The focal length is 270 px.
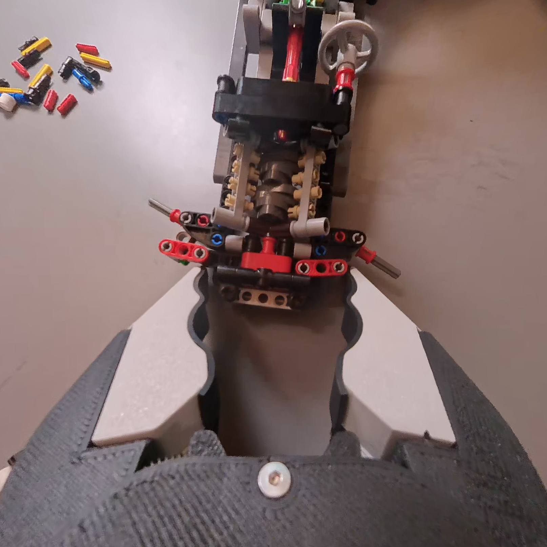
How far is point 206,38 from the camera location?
225mm

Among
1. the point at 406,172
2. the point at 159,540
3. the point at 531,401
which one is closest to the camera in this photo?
the point at 159,540

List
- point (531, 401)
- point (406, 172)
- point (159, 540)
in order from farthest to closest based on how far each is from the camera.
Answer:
1. point (406, 172)
2. point (531, 401)
3. point (159, 540)

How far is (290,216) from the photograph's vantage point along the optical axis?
125 millimetres

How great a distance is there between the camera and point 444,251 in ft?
0.515

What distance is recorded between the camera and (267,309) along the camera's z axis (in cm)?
14.9

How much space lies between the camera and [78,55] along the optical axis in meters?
0.223

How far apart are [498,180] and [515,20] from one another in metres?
0.147

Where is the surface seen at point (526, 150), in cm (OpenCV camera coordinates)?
(16.2, -7.7, 17.8)

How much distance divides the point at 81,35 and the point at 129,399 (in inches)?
11.60

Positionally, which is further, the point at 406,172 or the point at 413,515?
the point at 406,172

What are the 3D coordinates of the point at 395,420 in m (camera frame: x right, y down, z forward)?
(0.029, 0.035, 0.061)

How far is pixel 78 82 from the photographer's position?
21.3 cm

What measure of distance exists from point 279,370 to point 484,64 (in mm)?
256

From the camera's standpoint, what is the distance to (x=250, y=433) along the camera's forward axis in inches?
5.04

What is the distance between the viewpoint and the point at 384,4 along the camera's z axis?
0.757ft

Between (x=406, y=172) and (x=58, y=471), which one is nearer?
(x=58, y=471)

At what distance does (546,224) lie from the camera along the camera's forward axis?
0.525 feet

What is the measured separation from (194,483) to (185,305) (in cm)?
6.3

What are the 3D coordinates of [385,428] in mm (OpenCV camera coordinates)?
(26, 36, 60)

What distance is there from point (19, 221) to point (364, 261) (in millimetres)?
212

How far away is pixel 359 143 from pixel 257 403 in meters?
0.172
